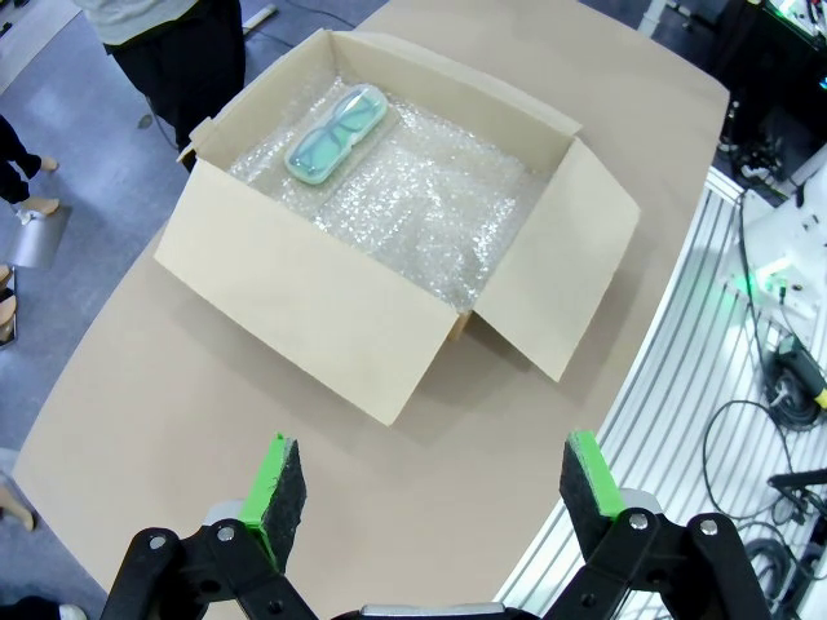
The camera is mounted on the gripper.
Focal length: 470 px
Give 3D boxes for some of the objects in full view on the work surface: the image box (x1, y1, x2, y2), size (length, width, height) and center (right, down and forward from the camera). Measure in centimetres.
1. open cardboard box: [155, 31, 638, 425]; [47.8, 40.3, 10.6]; [-1.7, -11.3, 50.9] cm

